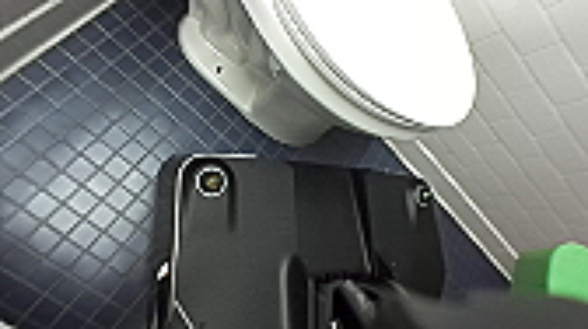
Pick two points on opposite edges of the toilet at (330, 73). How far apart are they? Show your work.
Actual span ≈ 66.1 cm
Opposite edges: (201, 73), (470, 73)
Apparent span = 470 − 201 = 269 px
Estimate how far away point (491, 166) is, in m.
1.041
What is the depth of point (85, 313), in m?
0.671
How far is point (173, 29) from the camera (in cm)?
87.1
